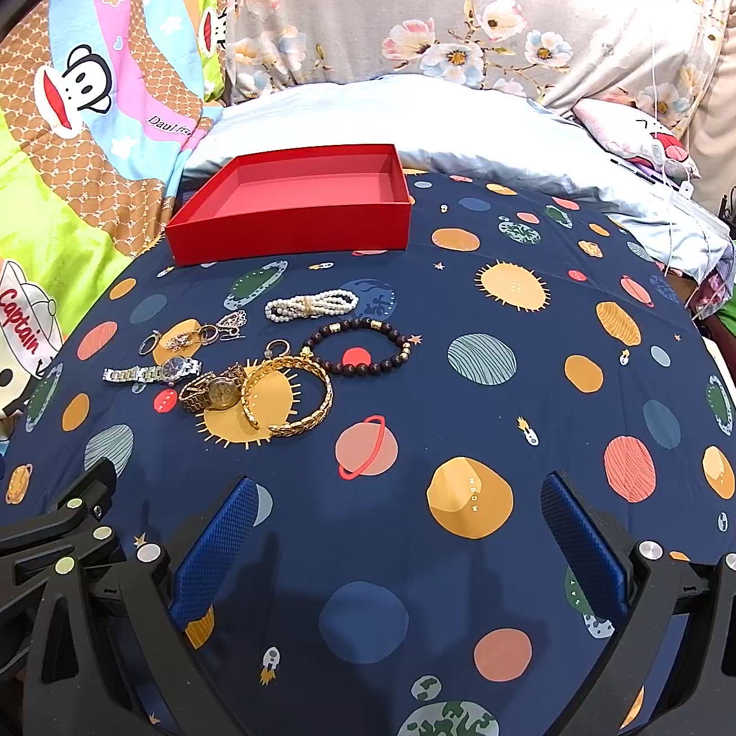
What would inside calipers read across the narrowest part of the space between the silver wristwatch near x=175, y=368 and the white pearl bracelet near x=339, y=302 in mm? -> Approx. 60 mm.
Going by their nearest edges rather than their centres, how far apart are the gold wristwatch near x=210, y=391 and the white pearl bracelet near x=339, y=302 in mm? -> Approx. 48 mm.
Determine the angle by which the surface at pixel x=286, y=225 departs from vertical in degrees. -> Approx. 1 deg.
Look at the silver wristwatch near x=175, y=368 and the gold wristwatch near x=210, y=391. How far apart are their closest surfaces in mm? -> Approx. 14 mm.
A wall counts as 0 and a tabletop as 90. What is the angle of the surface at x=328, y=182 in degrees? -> Approx. 87 deg.
